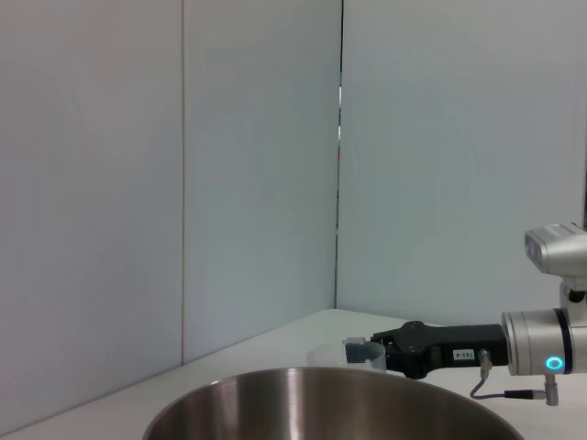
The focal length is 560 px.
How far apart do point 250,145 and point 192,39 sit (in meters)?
0.172

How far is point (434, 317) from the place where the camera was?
3.120ft

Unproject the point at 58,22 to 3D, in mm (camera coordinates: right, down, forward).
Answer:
(-216, -189, 532)

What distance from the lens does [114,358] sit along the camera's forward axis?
24.04 inches

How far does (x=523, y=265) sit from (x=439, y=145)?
9.13 inches

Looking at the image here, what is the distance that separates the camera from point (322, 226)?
0.997 m

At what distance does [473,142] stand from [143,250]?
0.553 meters

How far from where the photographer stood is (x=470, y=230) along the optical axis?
910 mm

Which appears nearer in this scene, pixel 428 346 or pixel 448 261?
pixel 428 346

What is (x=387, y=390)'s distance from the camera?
1.345ft

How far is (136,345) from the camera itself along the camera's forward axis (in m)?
0.636

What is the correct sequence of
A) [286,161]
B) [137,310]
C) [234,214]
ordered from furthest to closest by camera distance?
[286,161] → [234,214] → [137,310]

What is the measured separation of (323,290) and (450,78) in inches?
16.60

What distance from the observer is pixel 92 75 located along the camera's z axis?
568 mm

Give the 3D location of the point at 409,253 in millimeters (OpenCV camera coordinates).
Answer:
(212, 54, 969)

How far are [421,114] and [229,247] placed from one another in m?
0.410

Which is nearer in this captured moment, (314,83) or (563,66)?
(563,66)

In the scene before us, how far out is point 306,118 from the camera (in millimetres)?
930

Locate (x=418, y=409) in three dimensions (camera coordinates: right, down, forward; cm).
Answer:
(9.2, 13.2, 39.6)

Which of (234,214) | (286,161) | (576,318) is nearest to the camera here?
(576,318)

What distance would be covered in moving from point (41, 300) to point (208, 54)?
1.202 feet

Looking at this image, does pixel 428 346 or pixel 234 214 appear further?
pixel 234 214

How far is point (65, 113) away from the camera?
1.784ft
